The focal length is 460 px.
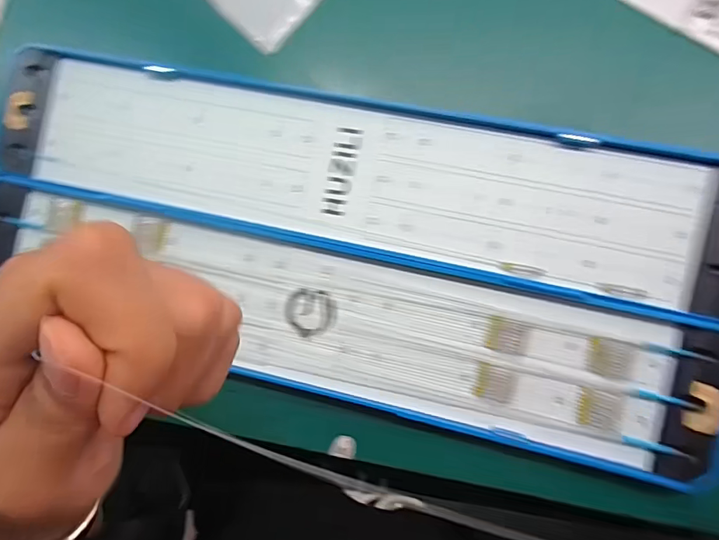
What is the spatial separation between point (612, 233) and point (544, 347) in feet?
0.241

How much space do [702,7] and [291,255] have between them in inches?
10.46

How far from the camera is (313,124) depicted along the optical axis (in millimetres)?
283

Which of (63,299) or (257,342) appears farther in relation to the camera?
(257,342)

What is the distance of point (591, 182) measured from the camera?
0.925ft

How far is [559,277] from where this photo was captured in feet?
0.927

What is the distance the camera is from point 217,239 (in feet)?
0.918

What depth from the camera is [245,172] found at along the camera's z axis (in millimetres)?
283

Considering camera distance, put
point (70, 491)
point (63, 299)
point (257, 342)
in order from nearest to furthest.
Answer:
1. point (63, 299)
2. point (70, 491)
3. point (257, 342)

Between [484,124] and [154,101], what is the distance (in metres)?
0.200

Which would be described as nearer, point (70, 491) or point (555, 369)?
point (70, 491)

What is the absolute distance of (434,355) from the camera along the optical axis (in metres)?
0.278

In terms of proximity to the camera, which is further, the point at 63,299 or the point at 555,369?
the point at 555,369

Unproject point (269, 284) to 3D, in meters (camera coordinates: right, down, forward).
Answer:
(-0.055, 0.009, 0.277)

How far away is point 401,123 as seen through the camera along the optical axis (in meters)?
0.282

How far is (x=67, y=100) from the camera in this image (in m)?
0.279

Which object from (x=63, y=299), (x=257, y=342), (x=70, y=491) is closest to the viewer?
(x=63, y=299)

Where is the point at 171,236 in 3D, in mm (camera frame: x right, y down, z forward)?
(-118, -21, 277)

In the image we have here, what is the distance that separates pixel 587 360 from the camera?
0.912ft

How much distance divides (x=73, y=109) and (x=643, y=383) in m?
0.375

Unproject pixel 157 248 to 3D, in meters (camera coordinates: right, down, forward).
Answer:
(-0.126, -0.014, 0.274)

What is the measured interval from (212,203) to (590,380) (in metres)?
0.241

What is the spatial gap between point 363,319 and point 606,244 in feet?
0.465
